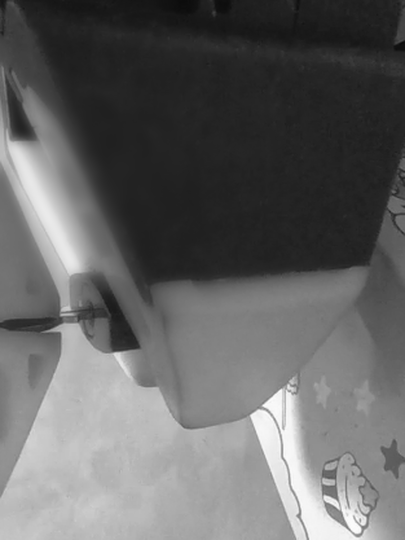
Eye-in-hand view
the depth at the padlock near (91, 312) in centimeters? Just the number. 9.9
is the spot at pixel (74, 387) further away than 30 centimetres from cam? No.
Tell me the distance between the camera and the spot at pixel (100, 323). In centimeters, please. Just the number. 9.5
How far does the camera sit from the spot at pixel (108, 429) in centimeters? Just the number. 14.8
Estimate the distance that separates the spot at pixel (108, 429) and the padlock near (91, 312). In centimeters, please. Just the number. 6.2
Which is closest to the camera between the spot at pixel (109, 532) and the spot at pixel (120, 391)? spot at pixel (109, 532)
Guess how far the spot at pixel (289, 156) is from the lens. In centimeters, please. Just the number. 7.2
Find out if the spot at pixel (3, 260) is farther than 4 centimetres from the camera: Yes.
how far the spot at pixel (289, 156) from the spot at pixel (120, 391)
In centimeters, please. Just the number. 10.6
